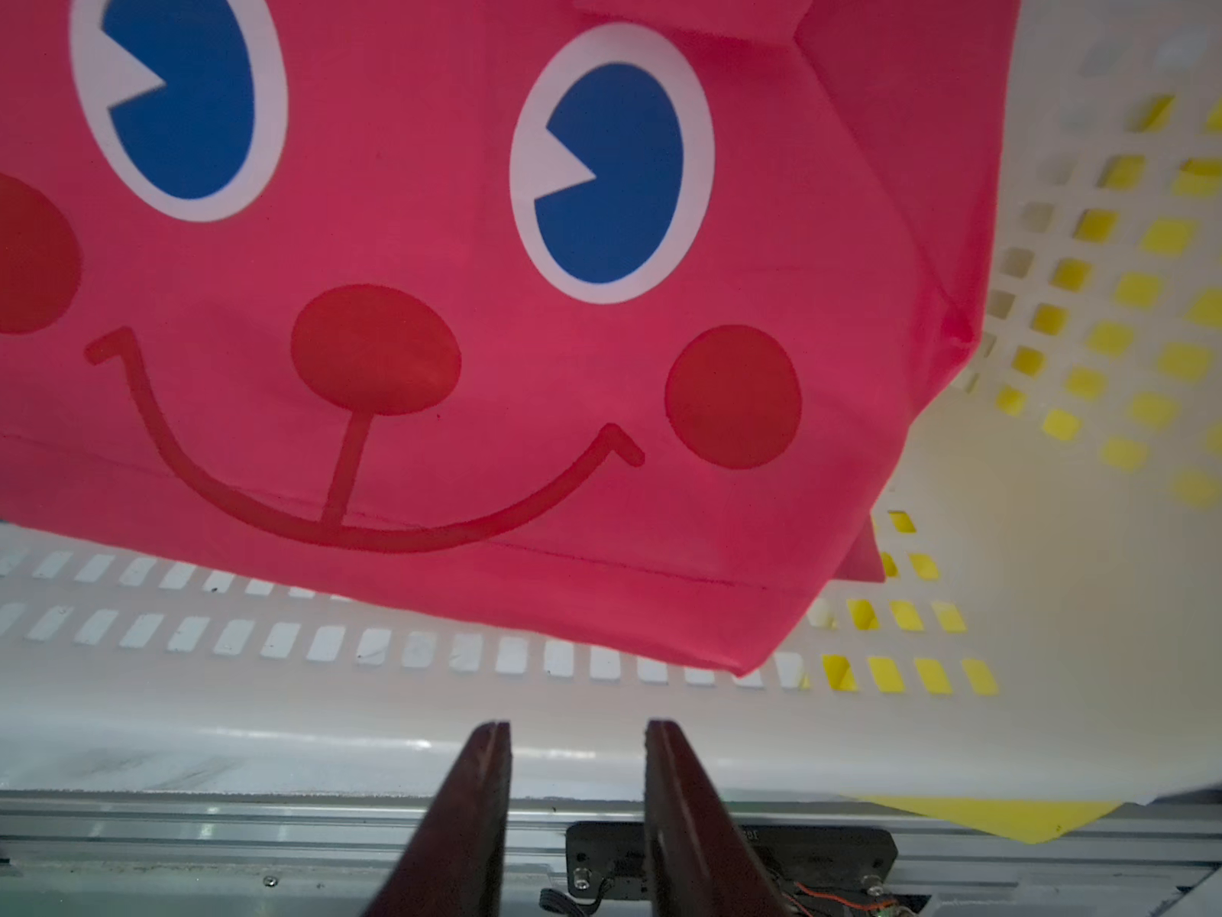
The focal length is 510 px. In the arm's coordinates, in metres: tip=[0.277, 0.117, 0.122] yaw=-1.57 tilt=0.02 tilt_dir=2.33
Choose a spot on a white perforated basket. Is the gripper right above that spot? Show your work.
White perforated basket: pixel (17, 654)
Going straight down, the gripper lands at: (585, 583)
Gap right in the picture ~ -0.124 m
Gap up in the picture ~ 0.001 m
Picture right, in the arm's axes = (cos(yaw), sin(yaw)) = (cos(-1.57), sin(-1.57)) = (0.001, -1.000)
Picture up, in the arm's axes = (-sin(yaw), cos(yaw)) = (1.000, 0.001)
Move = gap right * picture right + gap up * picture up = -0.124 * (0.001, -1.000) + 0.001 * (1.000, 0.001) = (0.001, 0.124) m
Goal = tip + move = (0.277, 0.117) + (0.001, 0.124) = (0.278, 0.241) m
Distance to move = sqrt(0.001**2 + 0.124**2) = 0.124 m
Lined up (within 0.02 m)? 0.124 >= 0.02, so no
